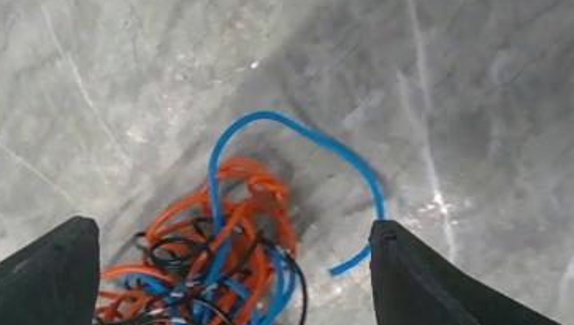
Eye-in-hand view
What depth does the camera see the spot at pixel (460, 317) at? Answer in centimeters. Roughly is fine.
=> Depth: 9 cm.
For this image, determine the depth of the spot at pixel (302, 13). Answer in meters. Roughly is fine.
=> Approximately 0.17 m.
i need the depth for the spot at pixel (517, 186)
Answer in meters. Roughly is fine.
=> I'd say 0.17 m.
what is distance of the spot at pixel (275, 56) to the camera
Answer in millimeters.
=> I'd estimate 175 mm.
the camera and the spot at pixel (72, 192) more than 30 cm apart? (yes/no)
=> No
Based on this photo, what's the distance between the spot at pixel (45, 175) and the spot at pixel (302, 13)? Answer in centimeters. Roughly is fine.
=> Just about 9 cm.
